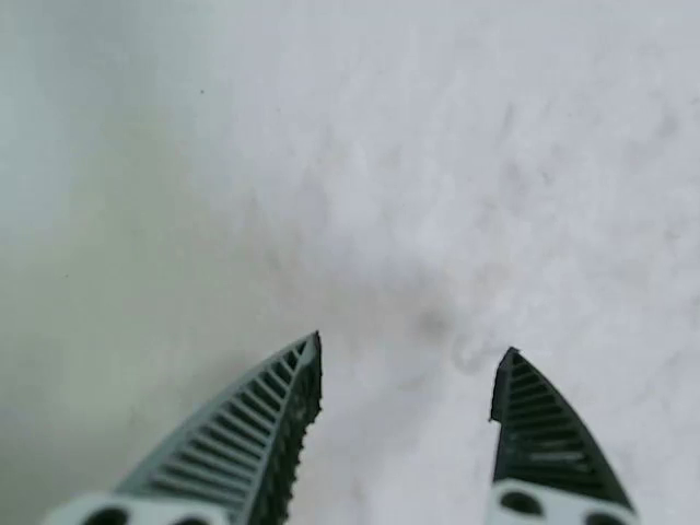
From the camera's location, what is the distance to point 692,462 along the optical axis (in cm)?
13.4

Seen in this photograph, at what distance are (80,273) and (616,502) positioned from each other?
0.483 feet

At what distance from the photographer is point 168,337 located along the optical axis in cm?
15.0

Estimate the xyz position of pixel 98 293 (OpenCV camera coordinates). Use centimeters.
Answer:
(-7.3, 1.1, 15.2)

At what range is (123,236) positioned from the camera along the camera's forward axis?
0.151m

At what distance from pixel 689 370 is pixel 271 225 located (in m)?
0.121

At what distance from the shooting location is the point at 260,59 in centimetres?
14.6

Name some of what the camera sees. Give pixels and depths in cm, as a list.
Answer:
- table (327,163): 14.4 cm

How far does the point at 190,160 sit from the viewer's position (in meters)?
0.148

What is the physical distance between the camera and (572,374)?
0.138 meters

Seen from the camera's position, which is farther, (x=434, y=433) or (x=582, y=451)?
(x=434, y=433)

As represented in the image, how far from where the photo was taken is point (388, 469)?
0.144 metres

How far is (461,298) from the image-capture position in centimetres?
14.1

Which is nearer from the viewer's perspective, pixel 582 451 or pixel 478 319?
pixel 582 451

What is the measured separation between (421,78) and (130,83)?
0.086 m

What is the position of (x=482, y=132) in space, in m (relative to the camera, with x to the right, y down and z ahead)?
(0.040, -0.034, 0.139)

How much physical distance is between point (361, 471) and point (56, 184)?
0.125 metres
